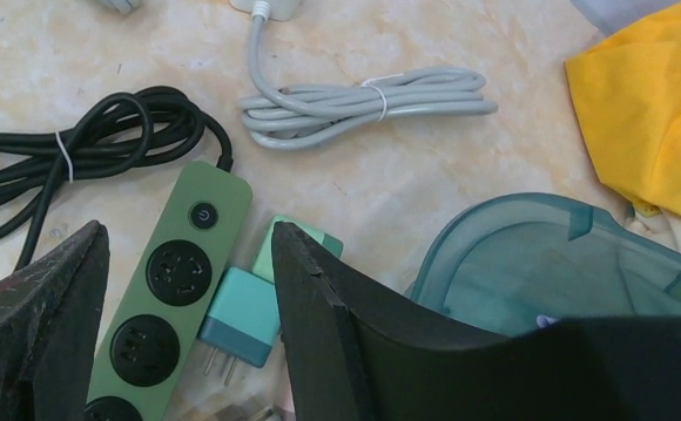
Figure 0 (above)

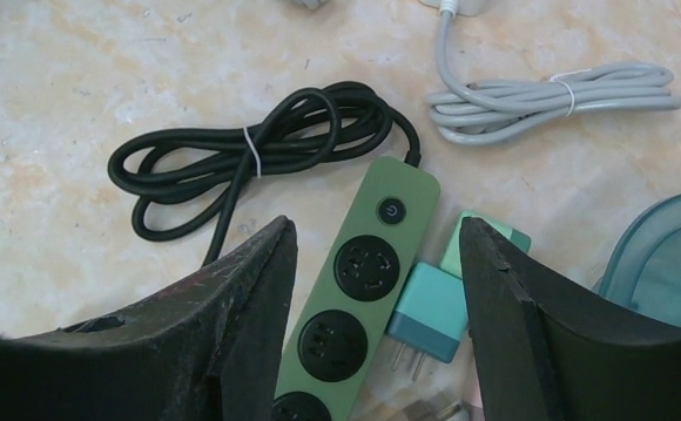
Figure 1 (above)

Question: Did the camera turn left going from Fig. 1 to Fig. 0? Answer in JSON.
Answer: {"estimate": "no"}

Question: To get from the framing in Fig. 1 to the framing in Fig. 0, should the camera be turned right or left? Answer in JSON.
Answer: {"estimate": "right"}

